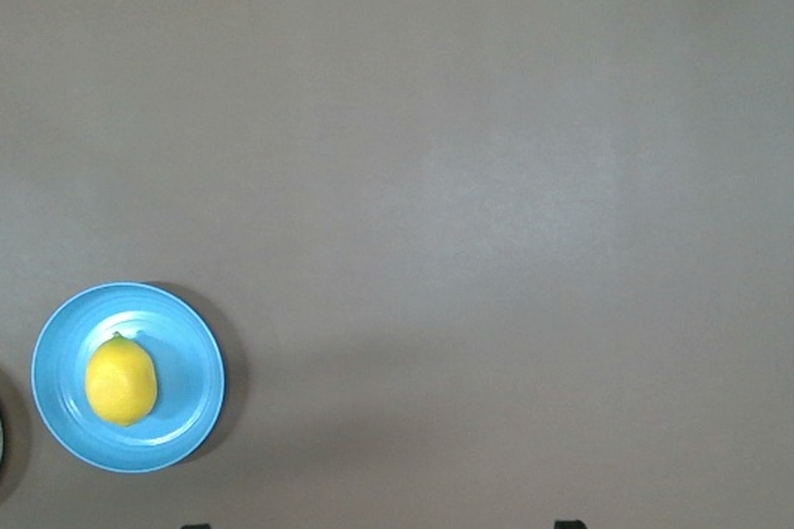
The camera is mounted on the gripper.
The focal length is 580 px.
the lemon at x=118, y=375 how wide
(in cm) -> 7.9
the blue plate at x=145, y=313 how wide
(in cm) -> 19.8
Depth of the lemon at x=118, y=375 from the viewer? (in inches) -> 21.7
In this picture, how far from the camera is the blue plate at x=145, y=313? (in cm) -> 60.0
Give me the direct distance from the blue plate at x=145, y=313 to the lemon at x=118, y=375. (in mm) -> 77
